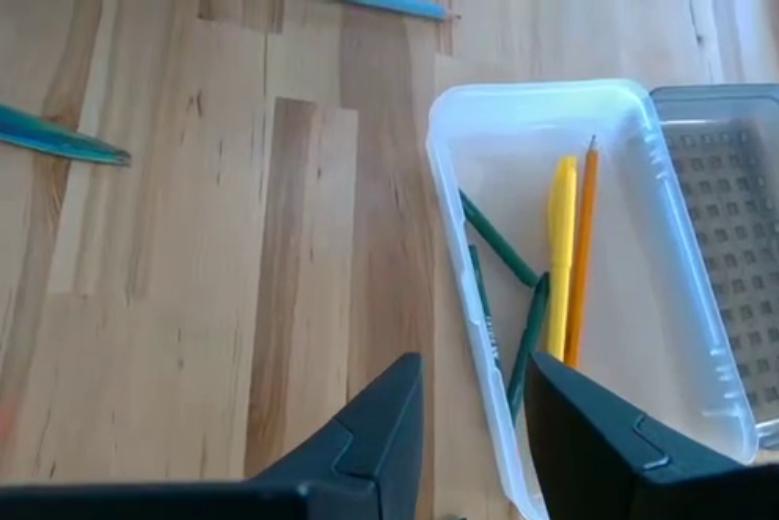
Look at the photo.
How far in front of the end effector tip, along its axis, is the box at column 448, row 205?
Estimated 15.6 cm.

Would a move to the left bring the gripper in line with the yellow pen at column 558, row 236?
no

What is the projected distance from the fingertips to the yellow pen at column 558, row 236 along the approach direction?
That'd be 17.8 cm.

